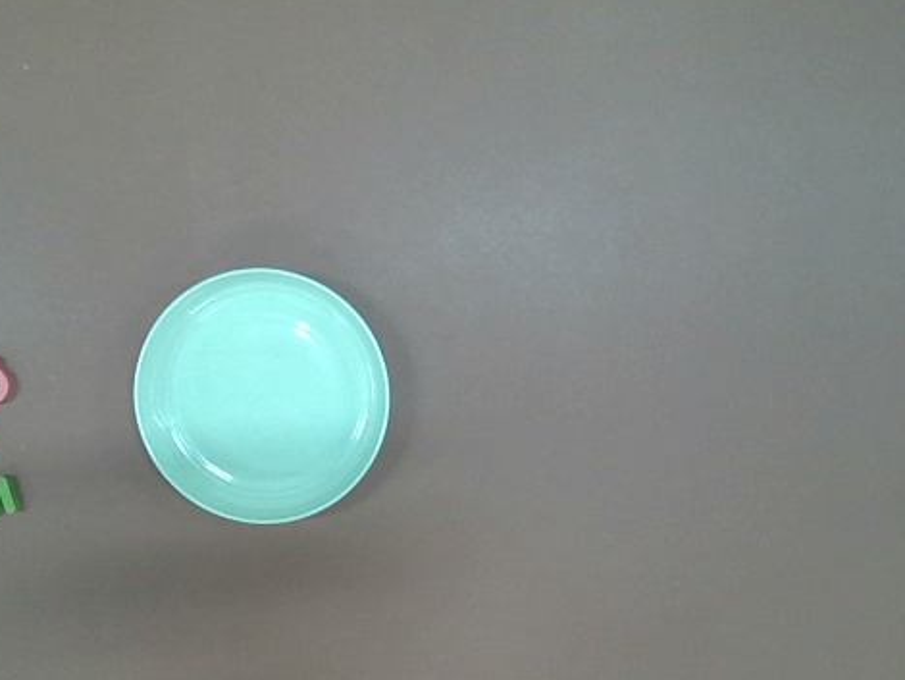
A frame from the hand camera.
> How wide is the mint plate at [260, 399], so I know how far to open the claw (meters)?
about 0.199 meters
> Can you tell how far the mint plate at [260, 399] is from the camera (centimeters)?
about 59.9 centimeters
